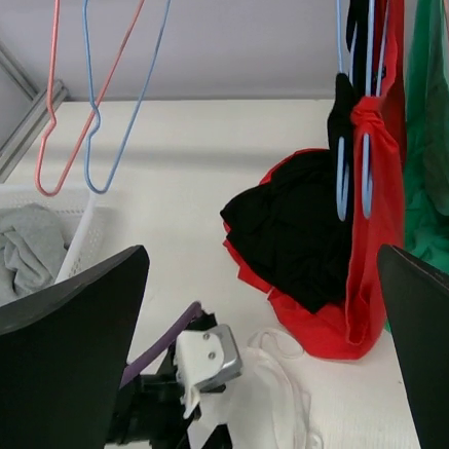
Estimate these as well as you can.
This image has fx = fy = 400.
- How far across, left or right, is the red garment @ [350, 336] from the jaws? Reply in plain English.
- The side-to-side move that centers the gripper on the red garment @ [350, 336] is 10.1 cm right.
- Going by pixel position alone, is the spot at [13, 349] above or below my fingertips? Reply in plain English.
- In the frame, the spot at [13, 349] is below the fingertips.
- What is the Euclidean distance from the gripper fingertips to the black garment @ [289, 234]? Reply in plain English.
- The gap between the jaw tips and the black garment @ [289, 234] is about 43.1 cm.
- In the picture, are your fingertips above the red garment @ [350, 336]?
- Yes.
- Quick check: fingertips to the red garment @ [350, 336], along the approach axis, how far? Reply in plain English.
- The along-axis distance from the fingertips to the red garment @ [350, 336] works out to 9.7 cm.
